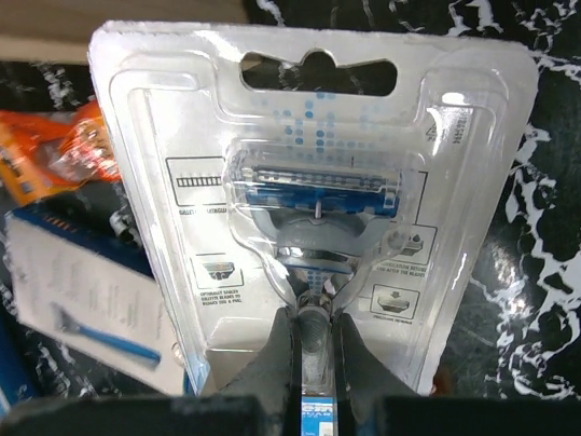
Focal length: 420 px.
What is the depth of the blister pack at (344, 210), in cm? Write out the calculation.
Real size ≈ 10.1 cm
Edge pixels: (132, 205), (492, 215)
Apparent size = √((492 - 132)² + (215 - 205)²) = 360 px
Depth = focal length × real size / apparent size = 420 × 10.1 / 360 = 11.8 cm
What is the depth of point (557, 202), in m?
0.237
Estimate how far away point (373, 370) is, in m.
0.089
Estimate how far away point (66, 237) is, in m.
0.341
